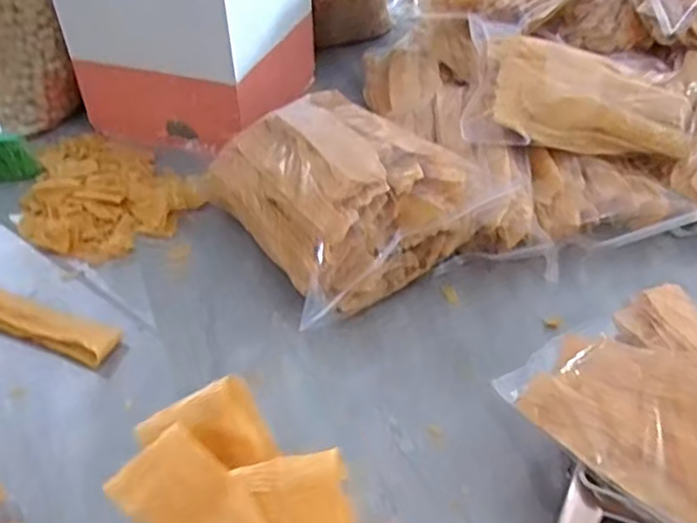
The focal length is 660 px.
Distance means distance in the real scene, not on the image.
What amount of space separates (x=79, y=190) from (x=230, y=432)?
0.941m

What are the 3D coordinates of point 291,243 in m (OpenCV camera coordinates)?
(-0.088, -0.028, 1.020)

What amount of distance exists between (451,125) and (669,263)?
1.526ft

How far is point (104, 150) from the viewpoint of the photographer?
134.7 cm

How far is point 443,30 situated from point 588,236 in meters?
0.558

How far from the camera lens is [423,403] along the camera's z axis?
940mm

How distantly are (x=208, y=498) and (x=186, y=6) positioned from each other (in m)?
1.044

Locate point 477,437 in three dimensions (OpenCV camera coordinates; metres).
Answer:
(0.176, 0.240, 0.896)

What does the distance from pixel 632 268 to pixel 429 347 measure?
1.306ft

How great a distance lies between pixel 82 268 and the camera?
1.133 meters

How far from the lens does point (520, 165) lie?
1139mm

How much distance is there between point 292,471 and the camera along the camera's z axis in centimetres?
38.1

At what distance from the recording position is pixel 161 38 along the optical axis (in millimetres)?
1272

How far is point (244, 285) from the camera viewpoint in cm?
111.2

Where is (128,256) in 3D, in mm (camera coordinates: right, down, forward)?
(-383, -8, 1154)

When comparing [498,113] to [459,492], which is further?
[498,113]

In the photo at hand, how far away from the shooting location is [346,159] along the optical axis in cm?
100.5

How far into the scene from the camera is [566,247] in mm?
1122

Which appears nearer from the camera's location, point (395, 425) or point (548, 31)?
point (395, 425)

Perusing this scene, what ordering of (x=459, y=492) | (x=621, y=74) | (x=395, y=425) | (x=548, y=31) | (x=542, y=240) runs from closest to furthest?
(x=459, y=492), (x=395, y=425), (x=542, y=240), (x=621, y=74), (x=548, y=31)

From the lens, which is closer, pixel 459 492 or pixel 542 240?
pixel 459 492

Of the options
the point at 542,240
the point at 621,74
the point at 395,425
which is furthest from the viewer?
the point at 621,74

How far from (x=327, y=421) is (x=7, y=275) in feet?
2.039
